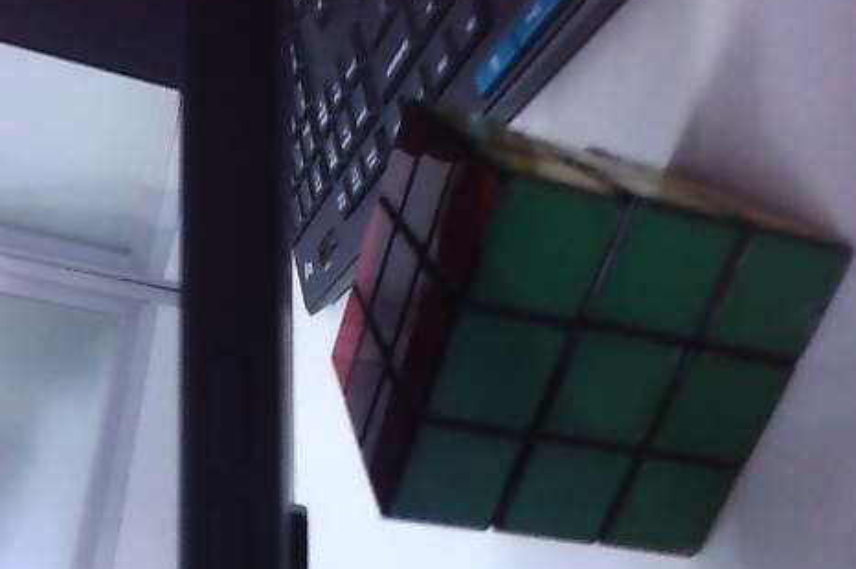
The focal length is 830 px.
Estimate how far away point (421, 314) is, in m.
0.129
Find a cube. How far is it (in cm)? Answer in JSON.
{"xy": [577, 325], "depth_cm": 12.1}
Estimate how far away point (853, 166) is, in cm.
12.7
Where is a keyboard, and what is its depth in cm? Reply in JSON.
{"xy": [463, 26], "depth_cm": 23.6}
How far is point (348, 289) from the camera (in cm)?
39.5
